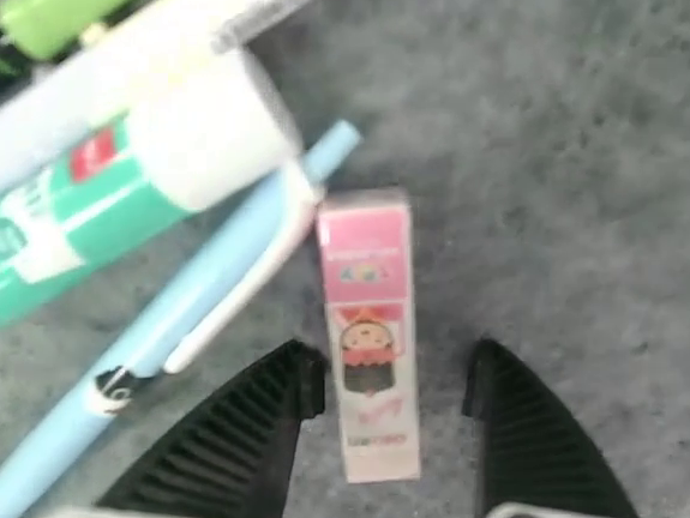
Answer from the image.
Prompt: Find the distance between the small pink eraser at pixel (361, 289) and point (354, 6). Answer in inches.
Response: 2.1 in

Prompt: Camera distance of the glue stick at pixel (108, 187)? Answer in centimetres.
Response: 9.4 cm

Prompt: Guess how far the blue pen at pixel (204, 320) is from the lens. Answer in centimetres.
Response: 11.2 cm

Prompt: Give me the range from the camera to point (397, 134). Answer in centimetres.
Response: 10.9 cm

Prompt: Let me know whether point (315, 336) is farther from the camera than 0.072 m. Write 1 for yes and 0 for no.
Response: 1

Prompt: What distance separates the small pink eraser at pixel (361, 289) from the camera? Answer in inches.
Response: 4.1 in

